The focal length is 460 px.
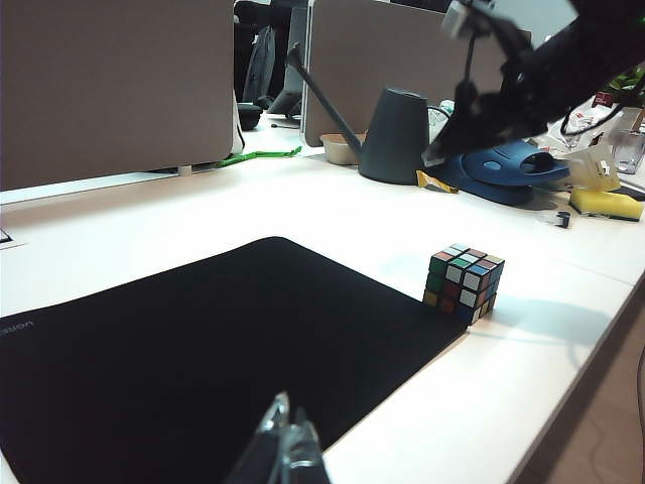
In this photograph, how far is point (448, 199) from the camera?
0.860 metres

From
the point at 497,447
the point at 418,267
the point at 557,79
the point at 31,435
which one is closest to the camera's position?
the point at 31,435

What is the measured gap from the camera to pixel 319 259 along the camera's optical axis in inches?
22.13

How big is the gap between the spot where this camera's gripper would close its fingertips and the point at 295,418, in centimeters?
23.9

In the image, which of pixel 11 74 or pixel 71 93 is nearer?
pixel 11 74

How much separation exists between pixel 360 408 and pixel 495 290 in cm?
22.1

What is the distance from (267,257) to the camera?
55.5cm

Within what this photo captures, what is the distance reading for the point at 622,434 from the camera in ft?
3.569

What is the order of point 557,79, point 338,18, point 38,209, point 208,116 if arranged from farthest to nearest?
point 338,18 > point 208,116 > point 38,209 > point 557,79

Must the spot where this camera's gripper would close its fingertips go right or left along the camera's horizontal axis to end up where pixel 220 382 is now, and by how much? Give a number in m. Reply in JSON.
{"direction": "left", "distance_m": 0.075}

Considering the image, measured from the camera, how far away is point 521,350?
433 mm

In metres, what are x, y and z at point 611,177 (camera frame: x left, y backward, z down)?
(-0.518, -0.851, -0.121)

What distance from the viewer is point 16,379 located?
1.095ft

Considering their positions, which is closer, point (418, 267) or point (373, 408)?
point (373, 408)

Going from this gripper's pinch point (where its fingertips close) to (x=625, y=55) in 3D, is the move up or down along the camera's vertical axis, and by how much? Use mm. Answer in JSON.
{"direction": "up", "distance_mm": 176}

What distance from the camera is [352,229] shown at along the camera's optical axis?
2.205 ft

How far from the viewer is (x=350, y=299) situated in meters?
0.481

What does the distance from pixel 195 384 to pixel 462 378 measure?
217 mm

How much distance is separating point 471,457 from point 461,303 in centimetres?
17.3

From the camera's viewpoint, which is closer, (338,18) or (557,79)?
(557,79)

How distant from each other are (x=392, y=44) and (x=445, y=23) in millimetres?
705

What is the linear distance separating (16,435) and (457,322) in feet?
1.215

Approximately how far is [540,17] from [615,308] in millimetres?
3072

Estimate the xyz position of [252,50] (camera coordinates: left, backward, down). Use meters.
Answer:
(0.372, -2.175, -0.910)

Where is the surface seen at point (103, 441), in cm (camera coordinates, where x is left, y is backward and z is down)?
(14.5, -29.2, 12.6)

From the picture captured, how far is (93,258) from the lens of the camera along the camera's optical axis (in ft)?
1.699

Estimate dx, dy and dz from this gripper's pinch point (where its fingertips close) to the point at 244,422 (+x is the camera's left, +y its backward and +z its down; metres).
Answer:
(0.050, -0.221, 0.086)
